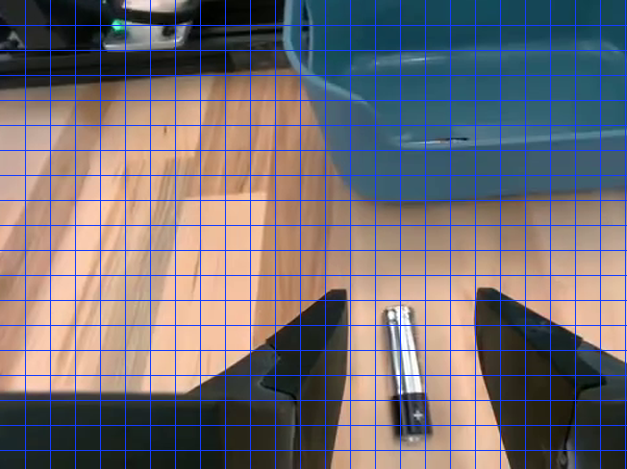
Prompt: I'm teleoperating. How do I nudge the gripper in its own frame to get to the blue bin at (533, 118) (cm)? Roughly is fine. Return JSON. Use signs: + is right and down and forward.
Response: {"right_cm": 8, "down_cm": -4, "forward_cm": 15}

